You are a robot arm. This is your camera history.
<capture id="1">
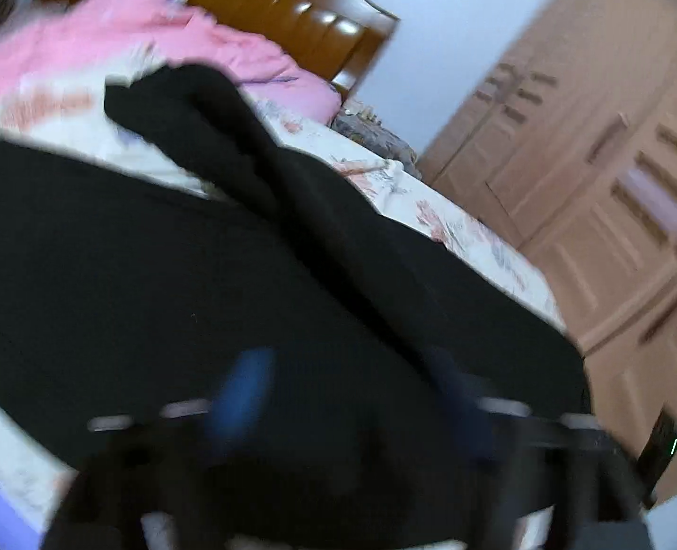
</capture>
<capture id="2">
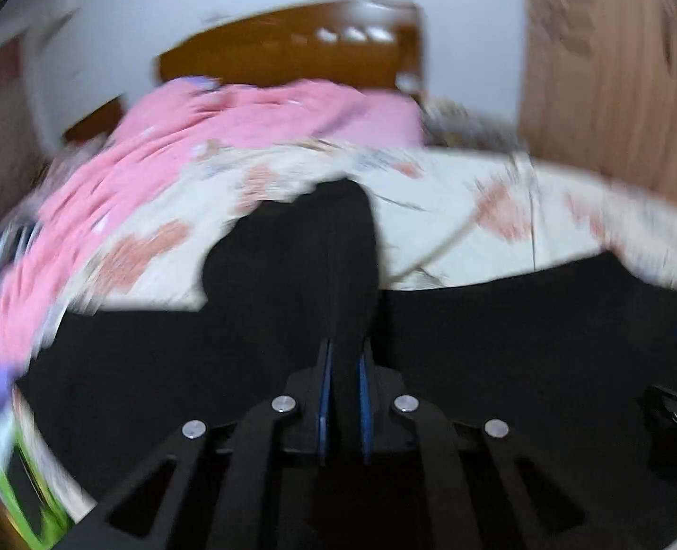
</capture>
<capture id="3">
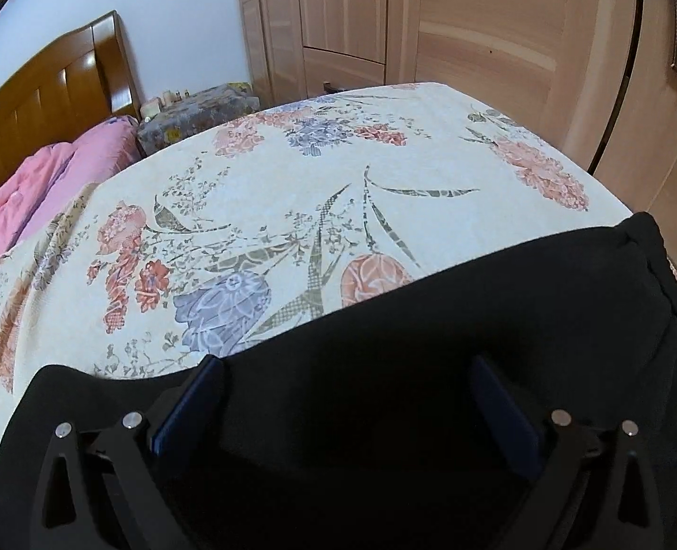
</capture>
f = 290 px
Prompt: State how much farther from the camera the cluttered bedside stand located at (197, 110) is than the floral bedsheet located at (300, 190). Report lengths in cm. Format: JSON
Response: {"answer_cm": 75.6}

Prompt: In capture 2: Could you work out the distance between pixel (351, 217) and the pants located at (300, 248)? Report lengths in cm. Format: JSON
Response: {"answer_cm": 4.9}

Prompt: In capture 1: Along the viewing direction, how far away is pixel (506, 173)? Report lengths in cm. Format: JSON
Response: {"answer_cm": 89.4}

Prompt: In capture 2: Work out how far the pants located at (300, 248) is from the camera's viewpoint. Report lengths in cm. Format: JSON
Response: {"answer_cm": 22.0}

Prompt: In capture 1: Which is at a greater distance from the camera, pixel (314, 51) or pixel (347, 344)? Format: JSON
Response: {"answer": "pixel (314, 51)"}

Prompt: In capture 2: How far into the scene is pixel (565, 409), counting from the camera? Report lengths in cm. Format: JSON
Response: {"answer_cm": 12.3}

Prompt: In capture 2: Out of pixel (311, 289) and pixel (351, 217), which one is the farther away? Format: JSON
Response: {"answer": "pixel (351, 217)"}

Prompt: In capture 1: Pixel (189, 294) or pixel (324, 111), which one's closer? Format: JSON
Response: {"answer": "pixel (189, 294)"}

